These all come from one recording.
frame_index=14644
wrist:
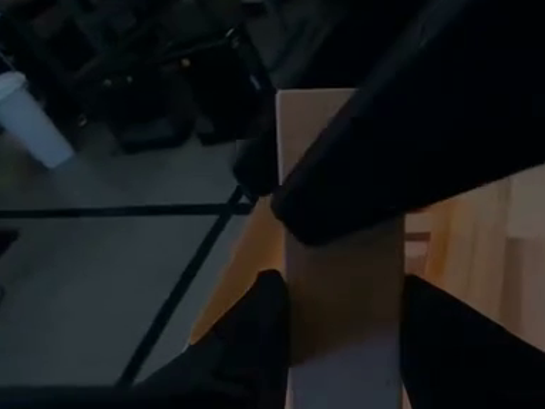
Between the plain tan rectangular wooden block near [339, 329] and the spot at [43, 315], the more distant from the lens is the spot at [43, 315].
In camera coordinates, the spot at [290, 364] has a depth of 0.10 metres.
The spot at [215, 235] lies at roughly 1.98 metres from the camera.
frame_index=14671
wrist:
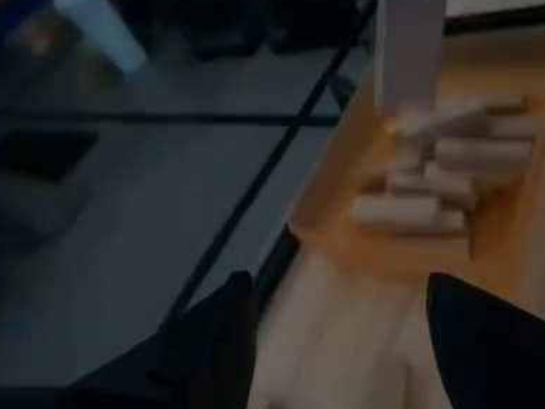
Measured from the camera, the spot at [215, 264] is 1.75 metres away.
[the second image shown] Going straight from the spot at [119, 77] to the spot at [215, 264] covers 2.19 metres.
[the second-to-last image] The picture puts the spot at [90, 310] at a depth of 2.00 metres.
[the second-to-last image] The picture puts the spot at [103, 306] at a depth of 1.98 metres.
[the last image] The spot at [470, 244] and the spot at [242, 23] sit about 2.50 metres from each other.
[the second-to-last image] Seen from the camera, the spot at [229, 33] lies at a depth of 2.18 metres.
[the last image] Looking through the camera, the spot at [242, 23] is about 2.62 metres away.
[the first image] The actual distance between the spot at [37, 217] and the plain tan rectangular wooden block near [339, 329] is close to 3.14 metres.
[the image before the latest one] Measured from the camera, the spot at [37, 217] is 2.89 metres away.
